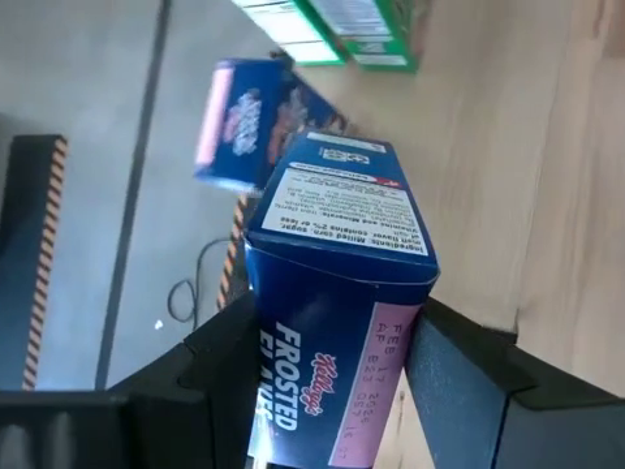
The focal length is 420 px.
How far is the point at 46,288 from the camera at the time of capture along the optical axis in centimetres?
206.5

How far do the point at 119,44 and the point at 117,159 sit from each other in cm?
56.2

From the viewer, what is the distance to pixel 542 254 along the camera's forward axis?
0.40m

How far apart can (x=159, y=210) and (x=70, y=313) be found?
2.378 feet

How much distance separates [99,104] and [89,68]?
0.22 m

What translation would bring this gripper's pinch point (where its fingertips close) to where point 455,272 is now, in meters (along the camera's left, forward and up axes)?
(-0.091, 0.181, -0.006)

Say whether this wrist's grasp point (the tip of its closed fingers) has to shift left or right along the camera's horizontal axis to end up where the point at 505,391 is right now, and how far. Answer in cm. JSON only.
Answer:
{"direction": "right", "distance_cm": 2.2}

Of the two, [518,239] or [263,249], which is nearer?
[263,249]

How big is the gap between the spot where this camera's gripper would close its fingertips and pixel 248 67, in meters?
0.16

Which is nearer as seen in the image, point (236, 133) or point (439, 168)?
point (236, 133)

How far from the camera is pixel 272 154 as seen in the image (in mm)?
225

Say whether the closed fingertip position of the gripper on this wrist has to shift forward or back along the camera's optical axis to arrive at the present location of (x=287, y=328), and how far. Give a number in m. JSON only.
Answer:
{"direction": "back", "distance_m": 0.020}

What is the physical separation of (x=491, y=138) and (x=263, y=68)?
163 millimetres

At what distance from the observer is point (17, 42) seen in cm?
234.4

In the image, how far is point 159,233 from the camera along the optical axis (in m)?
1.77

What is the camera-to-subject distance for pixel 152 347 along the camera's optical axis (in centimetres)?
173.9

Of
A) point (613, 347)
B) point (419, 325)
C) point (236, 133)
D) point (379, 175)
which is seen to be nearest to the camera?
point (419, 325)

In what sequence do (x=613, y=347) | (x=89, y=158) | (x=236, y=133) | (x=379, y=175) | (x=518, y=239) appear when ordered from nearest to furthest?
(x=379, y=175) < (x=236, y=133) < (x=518, y=239) < (x=613, y=347) < (x=89, y=158)

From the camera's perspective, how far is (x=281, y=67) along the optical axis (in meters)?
0.22

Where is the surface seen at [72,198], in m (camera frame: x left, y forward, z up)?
(1.190, 2.037, 0.177)

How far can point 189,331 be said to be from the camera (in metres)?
1.66

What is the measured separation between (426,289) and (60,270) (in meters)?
2.33

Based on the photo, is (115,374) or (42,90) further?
(42,90)

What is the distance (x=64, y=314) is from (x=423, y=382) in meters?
2.29

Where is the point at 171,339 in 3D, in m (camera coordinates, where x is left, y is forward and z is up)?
(0.580, 1.702, -0.430)

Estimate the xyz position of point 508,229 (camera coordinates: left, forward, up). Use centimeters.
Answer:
(-12.8, 27.9, 0.3)

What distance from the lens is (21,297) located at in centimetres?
214.2
